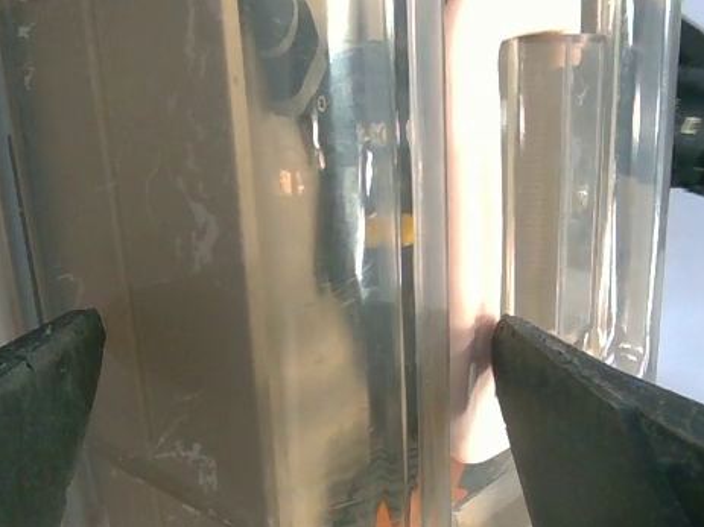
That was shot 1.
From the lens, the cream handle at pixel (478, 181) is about 5.5 inches away.
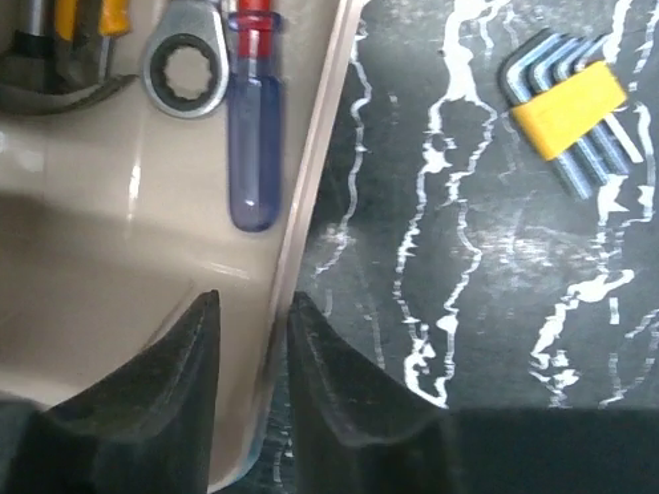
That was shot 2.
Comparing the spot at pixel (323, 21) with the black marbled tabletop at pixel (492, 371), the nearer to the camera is the spot at pixel (323, 21).
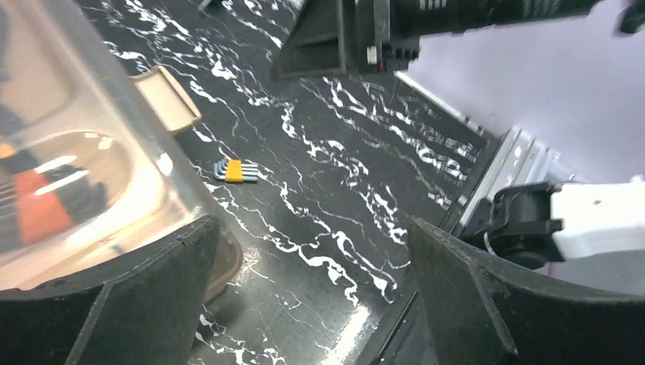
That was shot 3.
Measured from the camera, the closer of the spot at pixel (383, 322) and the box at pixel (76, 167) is the box at pixel (76, 167).
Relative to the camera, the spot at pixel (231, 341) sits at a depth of 14.0 inches.
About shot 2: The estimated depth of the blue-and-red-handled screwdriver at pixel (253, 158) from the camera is 8.4 inches.
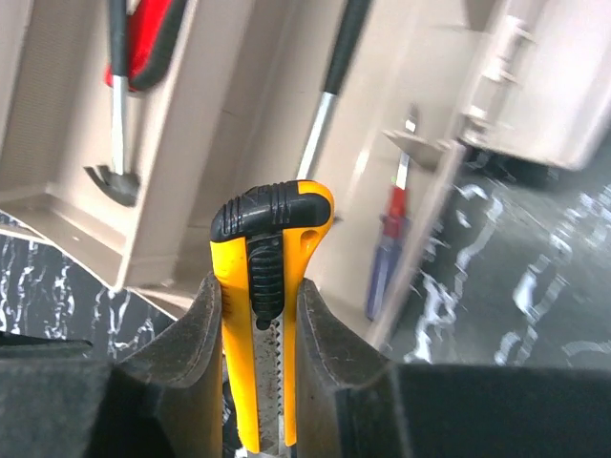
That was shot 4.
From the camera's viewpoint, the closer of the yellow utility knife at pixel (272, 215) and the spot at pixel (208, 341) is the spot at pixel (208, 341).
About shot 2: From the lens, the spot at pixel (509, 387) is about 10.2 inches away.
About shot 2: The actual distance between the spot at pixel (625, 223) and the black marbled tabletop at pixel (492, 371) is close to 3.1 inches.
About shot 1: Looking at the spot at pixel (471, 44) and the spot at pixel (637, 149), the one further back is the spot at pixel (637, 149).
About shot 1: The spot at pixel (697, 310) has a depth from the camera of 33.3 inches.
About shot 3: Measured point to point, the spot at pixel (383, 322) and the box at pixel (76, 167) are 13.9 inches apart.
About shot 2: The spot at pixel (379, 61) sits 8.7 inches from the camera.
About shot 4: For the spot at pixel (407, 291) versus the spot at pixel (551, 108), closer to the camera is the spot at pixel (551, 108).
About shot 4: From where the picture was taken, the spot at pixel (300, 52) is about 14.4 inches away.
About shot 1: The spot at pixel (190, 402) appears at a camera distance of 5.4 inches.
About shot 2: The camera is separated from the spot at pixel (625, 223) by 9.2 inches.
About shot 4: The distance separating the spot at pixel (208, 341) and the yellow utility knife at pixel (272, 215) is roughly 1.8 inches.
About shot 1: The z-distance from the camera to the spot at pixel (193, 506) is 5.7 inches.
